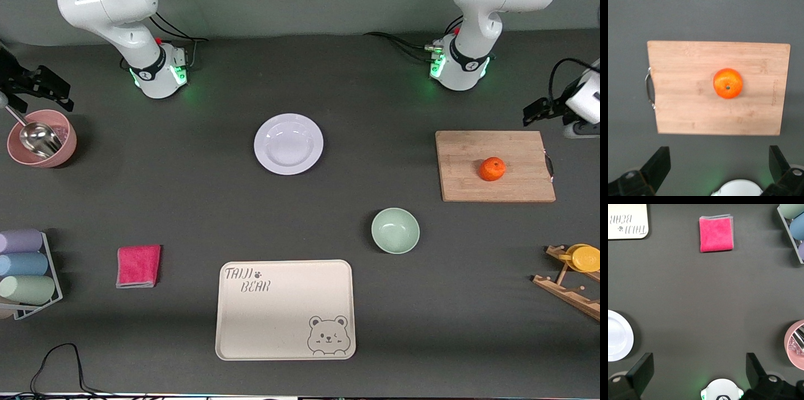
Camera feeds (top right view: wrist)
I'm curious how wide the orange at column 728, row 83 is. Reply in plain English.
Edge to edge, the orange at column 728, row 83 spans 0.064 m.

What distance separates the orange at column 728, row 83 from the camera? Reply in plain English.
From the look of it, the orange at column 728, row 83 is 0.364 m from the camera.

